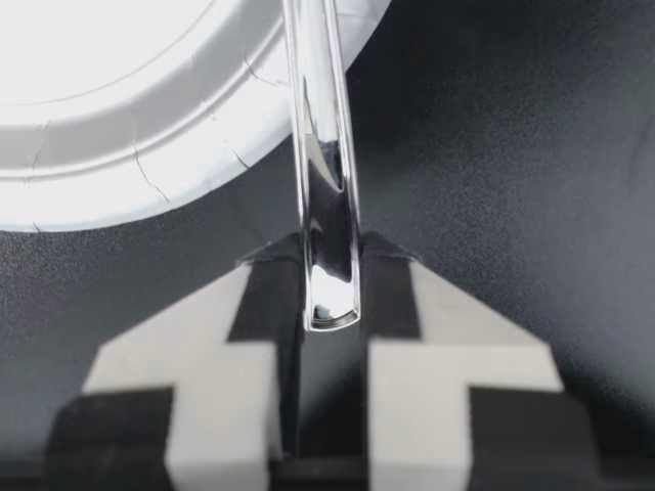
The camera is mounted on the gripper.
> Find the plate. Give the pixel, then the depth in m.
155,153, 0.176 m
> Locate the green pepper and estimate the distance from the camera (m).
No green pepper in view, so I can't say.
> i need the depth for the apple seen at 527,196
I don't see any apple in this image.
